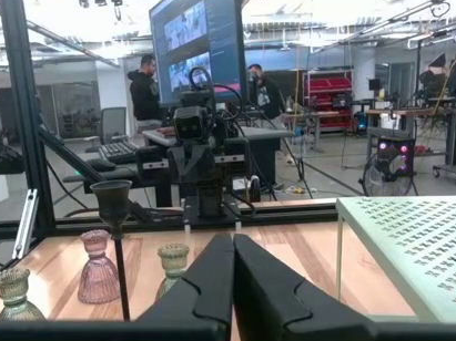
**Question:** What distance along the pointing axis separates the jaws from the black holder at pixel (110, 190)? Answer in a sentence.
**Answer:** The forward offset of the black holder at pixel (110, 190) from the gripper's fingertips along the tool axis is 0.153 metres.

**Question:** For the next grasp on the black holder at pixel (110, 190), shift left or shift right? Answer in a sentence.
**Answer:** The black holder at pixel (110, 190) lies to the gripper's left.

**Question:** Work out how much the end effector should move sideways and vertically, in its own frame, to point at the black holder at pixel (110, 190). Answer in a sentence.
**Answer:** The sideways and vertical offset from the gripper's axis to the black holder at pixel (110, 190) is 0.077 metres to the left and 0.041 metres down.

